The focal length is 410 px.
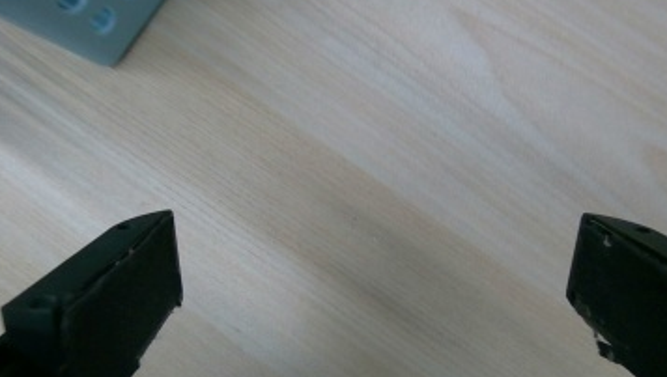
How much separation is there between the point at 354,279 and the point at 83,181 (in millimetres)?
112

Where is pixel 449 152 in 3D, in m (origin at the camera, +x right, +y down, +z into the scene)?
(0.043, -0.014, 0.152)

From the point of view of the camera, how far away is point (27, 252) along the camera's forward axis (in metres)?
0.158

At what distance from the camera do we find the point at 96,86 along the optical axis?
15.9 centimetres

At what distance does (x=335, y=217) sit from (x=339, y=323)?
4.0cm

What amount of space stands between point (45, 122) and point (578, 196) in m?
0.206

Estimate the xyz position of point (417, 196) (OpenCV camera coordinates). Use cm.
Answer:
(3.1, 0.3, 15.2)

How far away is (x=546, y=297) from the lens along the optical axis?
14.8 cm

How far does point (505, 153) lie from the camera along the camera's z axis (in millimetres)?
151

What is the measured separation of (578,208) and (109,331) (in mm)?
153

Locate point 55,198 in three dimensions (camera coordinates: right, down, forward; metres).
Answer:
(-0.109, 0.004, 0.158)

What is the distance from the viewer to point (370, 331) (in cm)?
15.1

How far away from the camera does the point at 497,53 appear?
153mm

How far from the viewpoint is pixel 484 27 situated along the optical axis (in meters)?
0.153

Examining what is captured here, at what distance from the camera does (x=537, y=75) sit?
0.497 feet

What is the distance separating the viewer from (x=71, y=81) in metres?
0.160

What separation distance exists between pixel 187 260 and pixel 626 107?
17.4cm

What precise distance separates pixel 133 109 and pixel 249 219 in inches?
2.46
